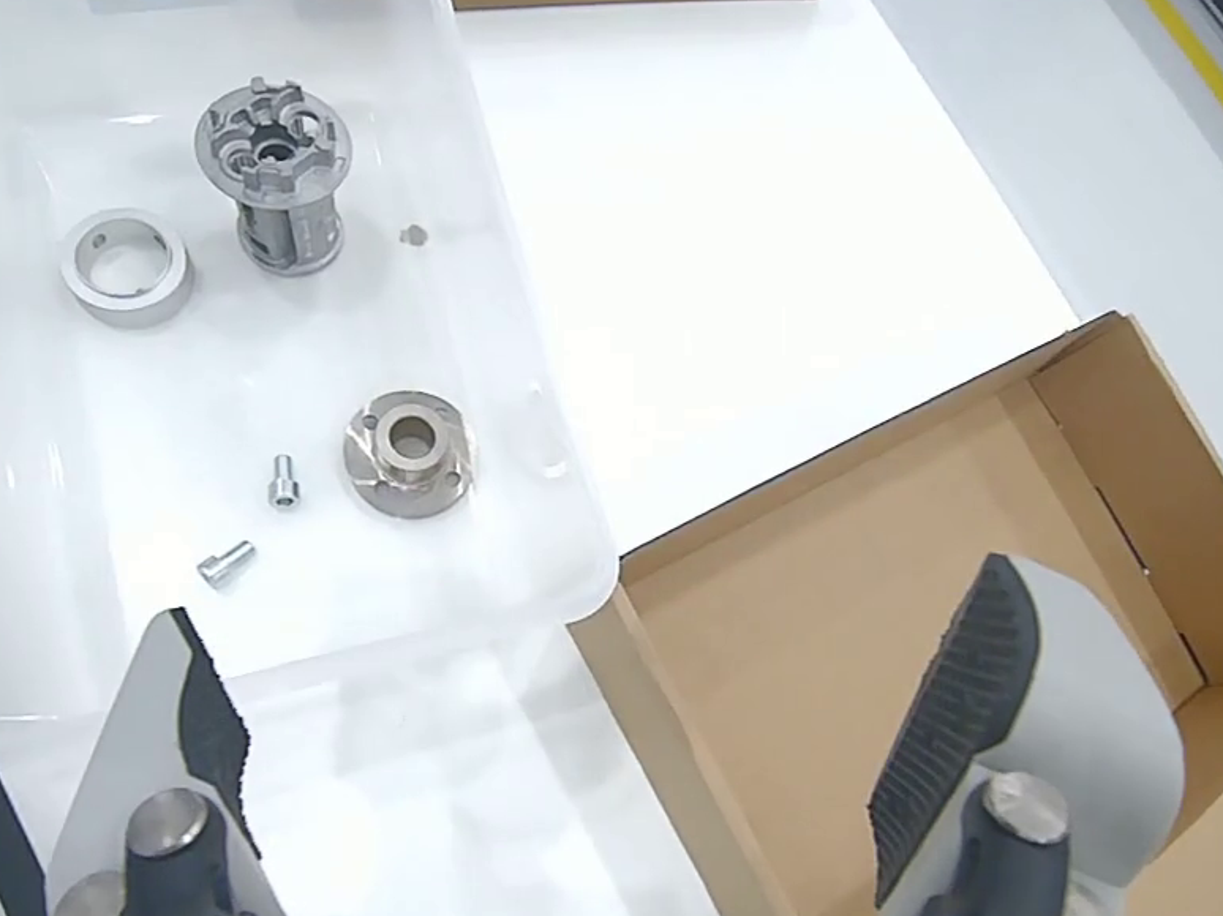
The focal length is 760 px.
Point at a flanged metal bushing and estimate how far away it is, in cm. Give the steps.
Position in the image: (272, 147)
Edge pixels: (236, 200), (350, 142)
Span in the image = √((350 − 236)² + (200 − 142)²) = 128 px
Physical span ≈ 4.8 cm
Depth = focal length × physical span / span in the image = 760 × 4.8 / 128 = 28.5 cm
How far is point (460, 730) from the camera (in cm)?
29.6
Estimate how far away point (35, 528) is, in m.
0.27
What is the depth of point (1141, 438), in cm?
38.7
